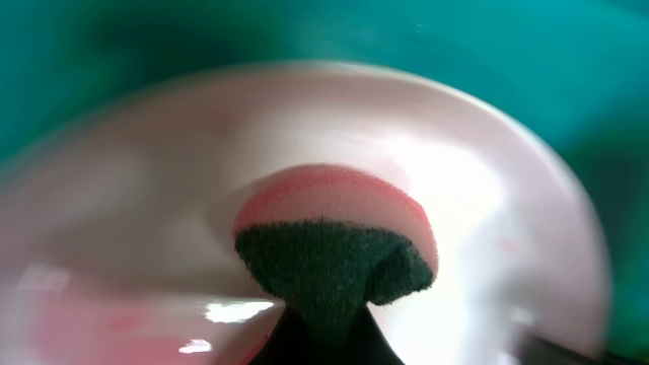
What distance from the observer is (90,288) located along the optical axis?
0.282 feet

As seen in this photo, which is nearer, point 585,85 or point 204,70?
point 204,70

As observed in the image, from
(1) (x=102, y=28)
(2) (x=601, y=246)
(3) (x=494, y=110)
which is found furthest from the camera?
(2) (x=601, y=246)

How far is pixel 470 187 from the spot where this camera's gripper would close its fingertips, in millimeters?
57

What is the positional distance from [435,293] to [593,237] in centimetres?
6.7

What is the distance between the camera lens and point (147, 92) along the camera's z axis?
79 millimetres

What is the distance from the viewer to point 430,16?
0.088 meters

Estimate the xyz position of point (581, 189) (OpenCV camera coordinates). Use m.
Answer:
(0.091, 0.002, 0.116)

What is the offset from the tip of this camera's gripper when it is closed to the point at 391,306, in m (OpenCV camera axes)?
(0.023, 0.008, 0.015)

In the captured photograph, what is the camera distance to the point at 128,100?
7.8 cm

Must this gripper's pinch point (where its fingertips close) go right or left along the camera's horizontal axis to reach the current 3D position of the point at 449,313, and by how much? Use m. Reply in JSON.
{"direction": "right", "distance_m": 0.046}

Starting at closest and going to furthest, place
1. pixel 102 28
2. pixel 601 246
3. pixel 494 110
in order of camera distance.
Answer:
pixel 102 28
pixel 494 110
pixel 601 246

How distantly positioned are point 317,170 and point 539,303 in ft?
0.332

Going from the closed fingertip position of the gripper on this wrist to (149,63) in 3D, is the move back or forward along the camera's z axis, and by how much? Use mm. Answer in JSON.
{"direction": "back", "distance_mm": 17}

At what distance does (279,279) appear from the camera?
0.271ft

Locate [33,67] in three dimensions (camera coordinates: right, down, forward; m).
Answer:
(-0.065, -0.026, 0.073)

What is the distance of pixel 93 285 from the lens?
0.281 ft

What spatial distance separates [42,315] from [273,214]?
0.064 metres

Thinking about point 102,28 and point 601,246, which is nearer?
point 102,28

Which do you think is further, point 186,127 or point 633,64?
point 633,64

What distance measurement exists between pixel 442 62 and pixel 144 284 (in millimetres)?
103

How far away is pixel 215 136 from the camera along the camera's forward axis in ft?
0.274

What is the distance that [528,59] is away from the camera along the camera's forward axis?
97 mm

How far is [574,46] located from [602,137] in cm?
3.4

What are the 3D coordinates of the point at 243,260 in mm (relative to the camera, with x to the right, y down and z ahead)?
(-23, 21, 91)

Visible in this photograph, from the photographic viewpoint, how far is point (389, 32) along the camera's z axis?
8.8 cm

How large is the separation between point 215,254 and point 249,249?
0.011m
